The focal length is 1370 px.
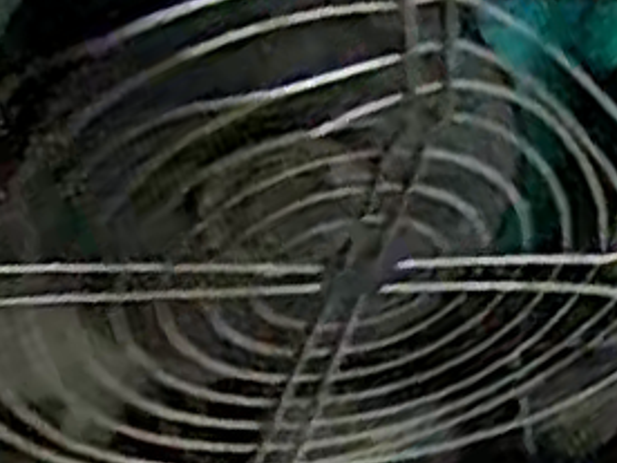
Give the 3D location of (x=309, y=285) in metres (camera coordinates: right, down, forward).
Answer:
(0.000, 0.011, 0.289)

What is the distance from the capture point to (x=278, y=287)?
0.943 ft

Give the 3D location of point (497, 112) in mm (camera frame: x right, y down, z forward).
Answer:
(37, -23, 269)

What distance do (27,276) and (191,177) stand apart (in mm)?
38

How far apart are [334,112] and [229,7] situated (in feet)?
0.116

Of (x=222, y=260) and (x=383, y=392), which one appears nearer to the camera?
(x=222, y=260)

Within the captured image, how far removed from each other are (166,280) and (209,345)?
27mm

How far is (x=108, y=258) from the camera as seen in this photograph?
0.886ft

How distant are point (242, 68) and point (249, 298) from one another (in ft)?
0.223

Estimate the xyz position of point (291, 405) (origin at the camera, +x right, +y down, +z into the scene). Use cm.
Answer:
(-0.4, 4.1, 32.3)

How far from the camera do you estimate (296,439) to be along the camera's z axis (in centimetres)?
33.4

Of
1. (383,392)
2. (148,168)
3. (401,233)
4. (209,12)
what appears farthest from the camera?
(383,392)

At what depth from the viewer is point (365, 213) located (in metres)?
0.274

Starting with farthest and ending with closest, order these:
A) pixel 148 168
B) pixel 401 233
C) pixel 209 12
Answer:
pixel 401 233, pixel 148 168, pixel 209 12

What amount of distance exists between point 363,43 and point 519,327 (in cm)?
11.0

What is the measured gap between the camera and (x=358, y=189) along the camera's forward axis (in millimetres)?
267

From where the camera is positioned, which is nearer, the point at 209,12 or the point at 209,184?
the point at 209,12

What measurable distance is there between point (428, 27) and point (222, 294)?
0.076 metres

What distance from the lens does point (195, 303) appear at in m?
0.285

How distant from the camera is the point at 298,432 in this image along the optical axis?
0.332 m

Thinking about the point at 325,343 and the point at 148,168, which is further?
the point at 325,343

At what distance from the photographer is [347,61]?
24.2 cm

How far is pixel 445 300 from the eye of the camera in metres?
0.309
